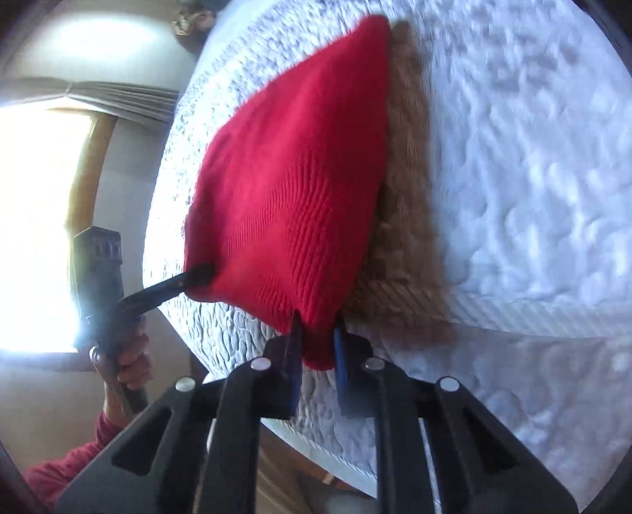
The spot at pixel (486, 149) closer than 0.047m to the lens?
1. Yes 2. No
2

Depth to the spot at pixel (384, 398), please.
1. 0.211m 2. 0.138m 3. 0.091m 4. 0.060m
4

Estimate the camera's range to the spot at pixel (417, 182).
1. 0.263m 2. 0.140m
2

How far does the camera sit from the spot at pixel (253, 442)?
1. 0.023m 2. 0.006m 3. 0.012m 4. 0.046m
4

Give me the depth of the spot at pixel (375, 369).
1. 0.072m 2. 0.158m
1

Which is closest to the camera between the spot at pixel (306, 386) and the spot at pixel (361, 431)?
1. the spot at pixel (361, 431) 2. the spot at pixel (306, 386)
1

